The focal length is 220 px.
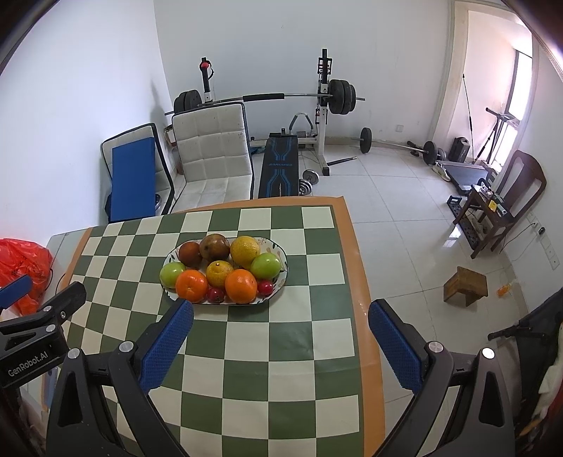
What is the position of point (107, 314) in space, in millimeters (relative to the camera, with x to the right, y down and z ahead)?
(-423, 186, 383)

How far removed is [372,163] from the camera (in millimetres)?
2023

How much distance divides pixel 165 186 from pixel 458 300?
80.30 inches

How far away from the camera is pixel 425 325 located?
0.995 m

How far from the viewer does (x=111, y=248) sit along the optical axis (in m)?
0.510

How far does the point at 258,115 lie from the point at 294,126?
0.384 metres

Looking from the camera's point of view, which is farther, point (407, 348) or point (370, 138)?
point (370, 138)

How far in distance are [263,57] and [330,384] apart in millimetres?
2277

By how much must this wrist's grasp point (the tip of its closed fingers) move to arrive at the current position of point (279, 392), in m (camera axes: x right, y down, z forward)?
(-0.001, 0.227, 0.175)

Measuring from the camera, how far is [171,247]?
0.507m

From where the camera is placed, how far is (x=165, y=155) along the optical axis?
1.740 meters

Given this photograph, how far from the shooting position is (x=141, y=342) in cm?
6.9

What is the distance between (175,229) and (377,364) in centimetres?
57.5

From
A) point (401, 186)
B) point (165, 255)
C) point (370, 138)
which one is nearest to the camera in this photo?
point (165, 255)

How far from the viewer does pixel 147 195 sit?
96.4 cm

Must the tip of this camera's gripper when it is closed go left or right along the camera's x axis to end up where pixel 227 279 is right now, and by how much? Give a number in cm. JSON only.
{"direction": "left", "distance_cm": 9.5}

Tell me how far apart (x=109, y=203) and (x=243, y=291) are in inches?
47.22

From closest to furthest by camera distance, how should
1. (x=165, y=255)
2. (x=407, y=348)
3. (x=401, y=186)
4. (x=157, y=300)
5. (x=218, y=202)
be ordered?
(x=407, y=348)
(x=157, y=300)
(x=165, y=255)
(x=218, y=202)
(x=401, y=186)

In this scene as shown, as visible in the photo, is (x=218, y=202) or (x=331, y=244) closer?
(x=331, y=244)

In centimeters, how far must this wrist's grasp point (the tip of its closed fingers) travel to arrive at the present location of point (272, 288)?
27.1

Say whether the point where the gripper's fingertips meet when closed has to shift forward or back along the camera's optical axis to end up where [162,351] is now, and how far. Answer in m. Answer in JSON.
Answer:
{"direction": "back", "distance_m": 0.056}

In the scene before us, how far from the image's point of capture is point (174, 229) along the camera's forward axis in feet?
1.777

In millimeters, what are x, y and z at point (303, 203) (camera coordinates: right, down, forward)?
(65, -98, 582)

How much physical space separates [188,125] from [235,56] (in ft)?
3.983

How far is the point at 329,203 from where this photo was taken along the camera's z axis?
1.896ft

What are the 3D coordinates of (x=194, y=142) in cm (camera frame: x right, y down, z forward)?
(-46.0, -52.1, 102.3)

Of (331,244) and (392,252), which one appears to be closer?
(331,244)
